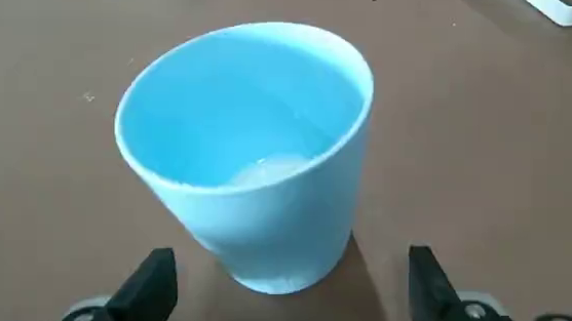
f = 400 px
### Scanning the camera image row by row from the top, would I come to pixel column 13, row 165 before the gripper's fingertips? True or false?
True

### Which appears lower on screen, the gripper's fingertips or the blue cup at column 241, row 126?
The gripper's fingertips

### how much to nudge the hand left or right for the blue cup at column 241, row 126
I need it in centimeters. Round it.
Left by 2 centimeters

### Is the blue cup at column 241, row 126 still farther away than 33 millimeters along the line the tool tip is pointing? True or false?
False

